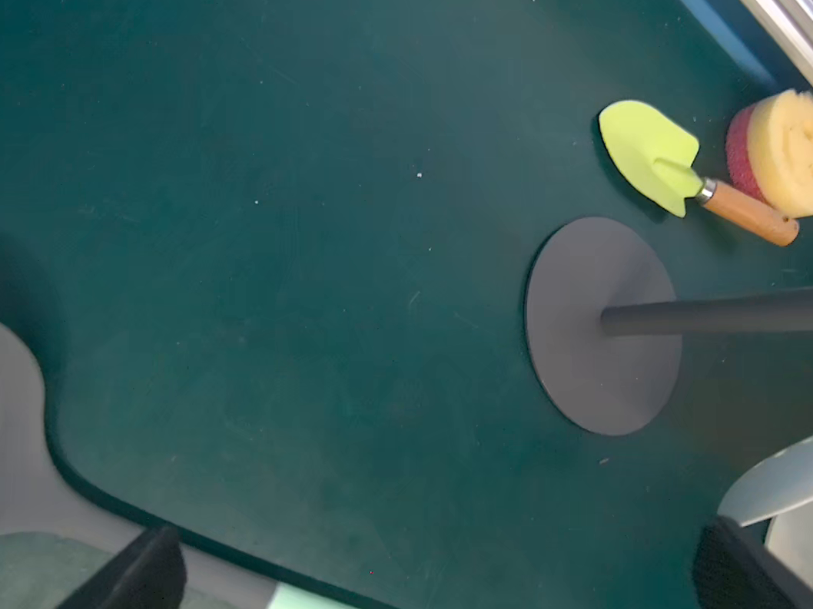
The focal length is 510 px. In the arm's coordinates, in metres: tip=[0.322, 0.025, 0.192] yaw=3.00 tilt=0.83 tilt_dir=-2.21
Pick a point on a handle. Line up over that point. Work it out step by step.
Handle: at (721, 198)
Where the gripper would land: (267, 432)
Offset right in the image ~ 0.317 m
Offset up in the image ~ 0.146 m
Image right, in the arm's axes = (cos(yaw), sin(yaw)) = (cos(3.00), sin(3.00)) = (-0.990, 0.141)
Image up, in the arm's axes = (-sin(yaw), cos(yaw)) = (-0.141, -0.990)
Move = offset right * image right + offset up * image up = 0.317 * (-0.990, 0.141) + 0.146 * (-0.141, -0.990) = (-0.334, -0.100) m
New position = tip + move = (0.322, 0.025) + (-0.334, -0.100) = (-0.012, -0.075) m
Length of the move = sqrt((-0.334)**2 + (-0.100)**2) = 0.349 m
Already lined up (within 0.02 m)? 0.349 >= 0.02, so no
